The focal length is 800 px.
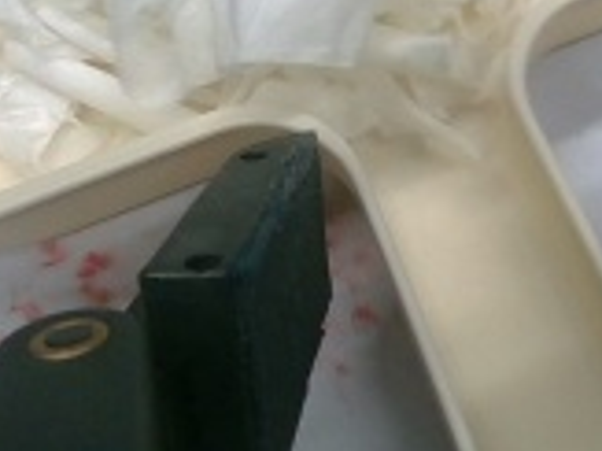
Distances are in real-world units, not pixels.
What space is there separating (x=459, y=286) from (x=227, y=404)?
0.052 metres

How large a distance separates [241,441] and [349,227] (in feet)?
0.171

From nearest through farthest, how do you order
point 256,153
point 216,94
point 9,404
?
point 9,404
point 256,153
point 216,94

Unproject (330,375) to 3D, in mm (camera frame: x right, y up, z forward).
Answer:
(5, -22, 118)

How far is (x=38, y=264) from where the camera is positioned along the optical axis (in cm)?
13.1

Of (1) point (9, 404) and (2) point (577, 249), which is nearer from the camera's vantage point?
(1) point (9, 404)

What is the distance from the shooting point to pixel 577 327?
4.43 inches

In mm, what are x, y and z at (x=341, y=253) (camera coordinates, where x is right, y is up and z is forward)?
(6, -4, 123)

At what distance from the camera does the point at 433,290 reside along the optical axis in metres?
0.118

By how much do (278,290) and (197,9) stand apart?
0.048m

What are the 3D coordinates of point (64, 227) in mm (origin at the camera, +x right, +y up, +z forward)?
(-34, 0, 128)

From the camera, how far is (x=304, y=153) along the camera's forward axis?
95mm

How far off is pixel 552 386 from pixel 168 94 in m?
0.069

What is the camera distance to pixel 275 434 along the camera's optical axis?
0.264 feet

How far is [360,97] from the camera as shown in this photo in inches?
4.57

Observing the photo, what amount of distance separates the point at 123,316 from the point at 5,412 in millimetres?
14

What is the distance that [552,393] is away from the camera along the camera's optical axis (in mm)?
111

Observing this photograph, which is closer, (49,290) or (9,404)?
(9,404)

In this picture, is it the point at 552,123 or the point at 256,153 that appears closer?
the point at 256,153

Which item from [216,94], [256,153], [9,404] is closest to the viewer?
[9,404]

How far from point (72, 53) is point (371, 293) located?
57 mm

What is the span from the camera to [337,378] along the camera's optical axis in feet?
0.384

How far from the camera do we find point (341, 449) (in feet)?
0.375
